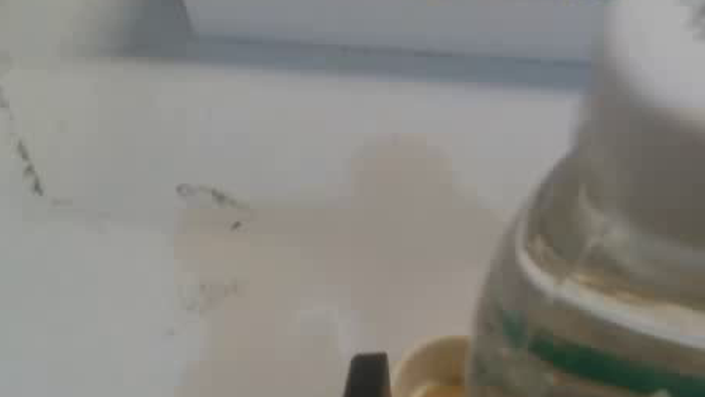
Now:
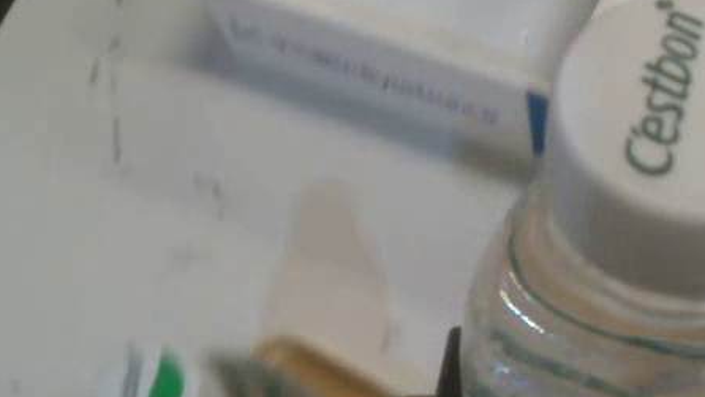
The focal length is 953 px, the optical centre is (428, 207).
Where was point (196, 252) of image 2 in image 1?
[218, 283]
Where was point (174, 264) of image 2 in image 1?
[188, 310]
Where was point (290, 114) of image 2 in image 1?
[293, 82]
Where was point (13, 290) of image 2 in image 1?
out of view
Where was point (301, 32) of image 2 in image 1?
out of view
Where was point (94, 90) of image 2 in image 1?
out of view
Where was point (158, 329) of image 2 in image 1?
out of view
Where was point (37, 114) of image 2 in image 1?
out of view
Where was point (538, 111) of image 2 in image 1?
out of view
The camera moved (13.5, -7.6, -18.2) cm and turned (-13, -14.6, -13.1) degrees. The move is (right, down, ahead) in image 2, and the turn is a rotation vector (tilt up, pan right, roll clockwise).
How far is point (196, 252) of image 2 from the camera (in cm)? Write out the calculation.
In image 1: (218, 283)
Lens distortion: small
Corrected for the turn = (218, 283) rotated by (13, 14.6, 13.1) degrees = (475, 45)
Parallax in x = 475 − 196 = 279 px
Pixels from centre = 475 − 428 = 47 px
Depth = (focal length × move right − pixels from centre × move ahead) ÷ parallax = (953 × 13.5 − 47 × (-18.2)) ÷ 279 = (12865.5 − (-855.4)) ÷ 279 = 13720.9 ÷ 279 = 49.2 cm
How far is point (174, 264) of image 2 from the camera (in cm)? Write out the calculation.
In image 1: (188, 310)
Lens distortion: small
Corrected for the turn = (188, 310) rotated by (13, 14.6, 13.1) degrees = (442, 65)
Parallax in x = 442 − 174 = 268 px
Pixels from centre = 442 − 428 = 14 px
Depth = (focal length × move right − pixels from centre × move ahead) ÷ parallax = (953 × 13.5 − 14 × (-18.2)) ÷ 268 = (12865.5 − (-254.8)) ÷ 268 = 13120.3 ÷ 268 = 49.0 cm
